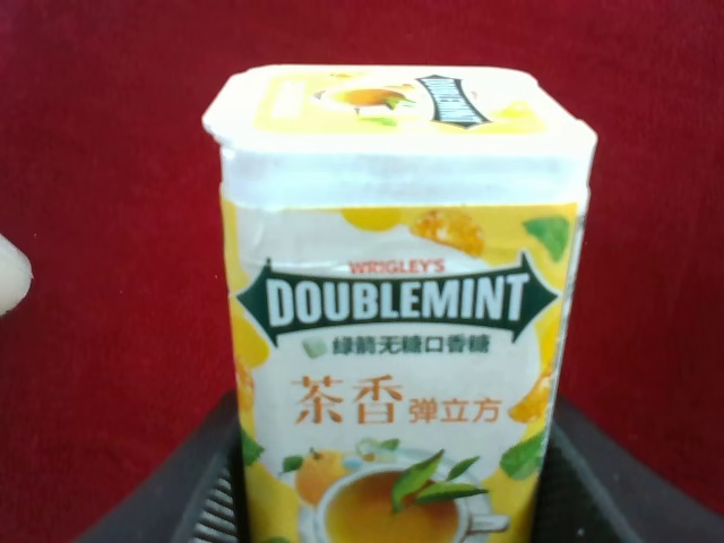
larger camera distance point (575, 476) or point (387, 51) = point (387, 51)
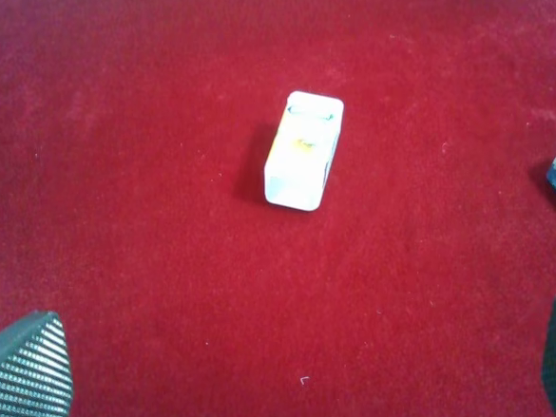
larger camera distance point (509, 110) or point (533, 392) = point (509, 110)
